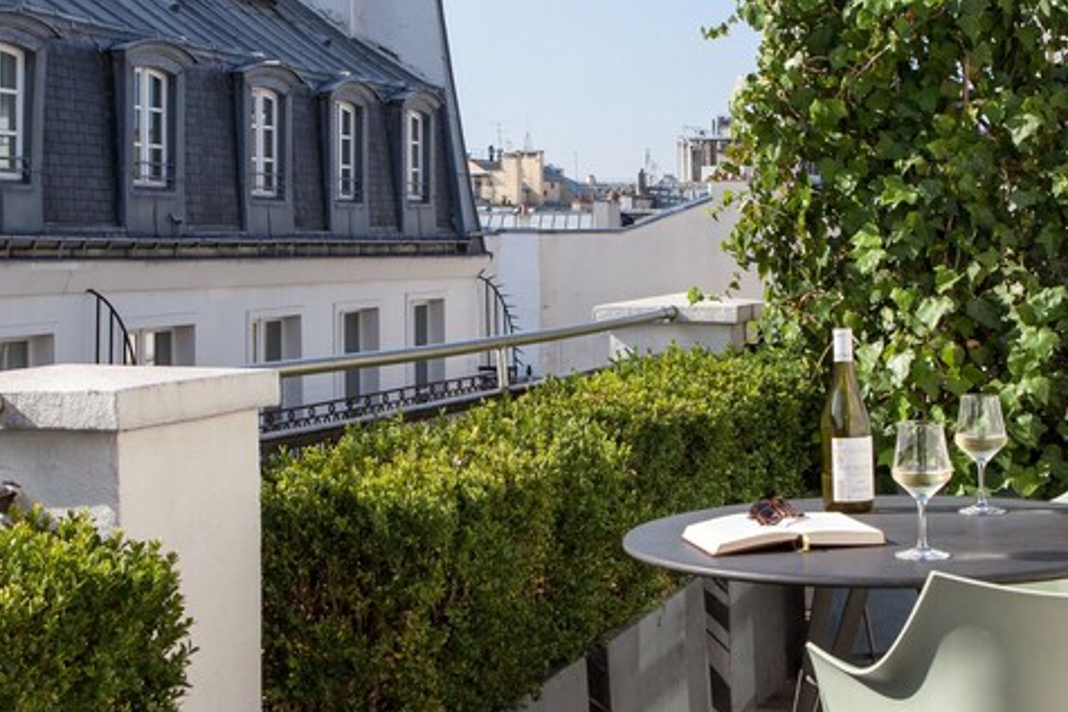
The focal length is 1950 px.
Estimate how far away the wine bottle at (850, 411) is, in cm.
385.9
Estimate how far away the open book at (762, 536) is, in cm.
347.5
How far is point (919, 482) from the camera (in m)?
3.537
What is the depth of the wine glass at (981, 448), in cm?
378.5
